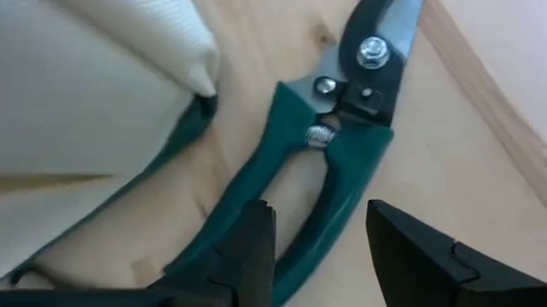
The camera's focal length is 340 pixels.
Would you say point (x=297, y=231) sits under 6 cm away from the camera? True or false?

false

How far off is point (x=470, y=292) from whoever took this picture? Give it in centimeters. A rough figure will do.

Roughly 5 cm from the viewpoint.

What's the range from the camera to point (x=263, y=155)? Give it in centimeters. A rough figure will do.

13 cm or so.

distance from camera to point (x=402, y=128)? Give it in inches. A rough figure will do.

It's 5 in away.

